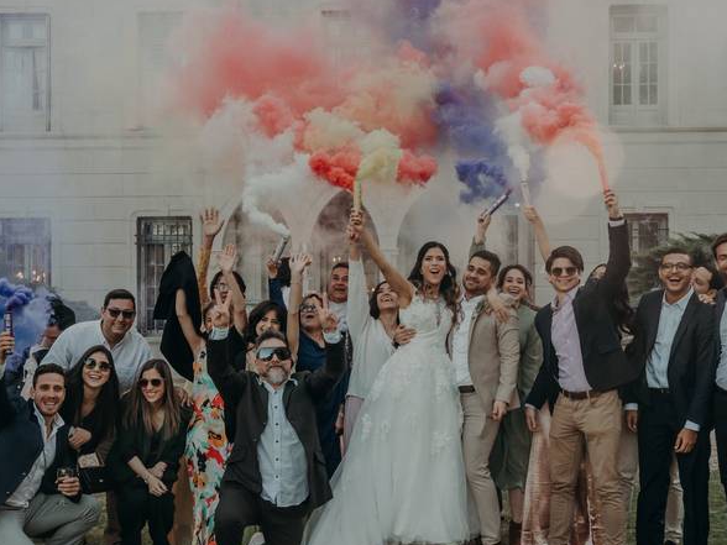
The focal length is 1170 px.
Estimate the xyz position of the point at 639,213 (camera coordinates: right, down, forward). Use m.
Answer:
(5.33, -1.15, 22.56)

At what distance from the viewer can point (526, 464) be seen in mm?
8323

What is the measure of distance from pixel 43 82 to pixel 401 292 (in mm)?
16708

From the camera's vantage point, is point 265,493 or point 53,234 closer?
point 265,493

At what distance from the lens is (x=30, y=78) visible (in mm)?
22988

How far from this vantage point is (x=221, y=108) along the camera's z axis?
19935 millimetres

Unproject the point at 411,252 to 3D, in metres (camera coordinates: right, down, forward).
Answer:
(0.90, -0.37, 22.12)

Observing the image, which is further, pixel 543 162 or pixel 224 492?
pixel 543 162

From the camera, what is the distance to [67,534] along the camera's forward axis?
7.36 metres

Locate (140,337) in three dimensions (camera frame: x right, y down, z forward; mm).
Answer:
(-1631, 479, 8553)

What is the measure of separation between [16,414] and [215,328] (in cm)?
131

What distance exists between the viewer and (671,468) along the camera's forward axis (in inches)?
313

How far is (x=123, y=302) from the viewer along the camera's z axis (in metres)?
8.17

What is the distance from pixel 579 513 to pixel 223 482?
2.52 meters

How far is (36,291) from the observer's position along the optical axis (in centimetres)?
1012

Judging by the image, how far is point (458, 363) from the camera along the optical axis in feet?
26.2

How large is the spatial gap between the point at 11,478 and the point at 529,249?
16.2m

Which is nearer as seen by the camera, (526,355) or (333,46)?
(526,355)

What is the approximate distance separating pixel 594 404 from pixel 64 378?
3.42m

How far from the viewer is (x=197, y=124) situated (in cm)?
2094

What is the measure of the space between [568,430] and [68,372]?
11.2 ft
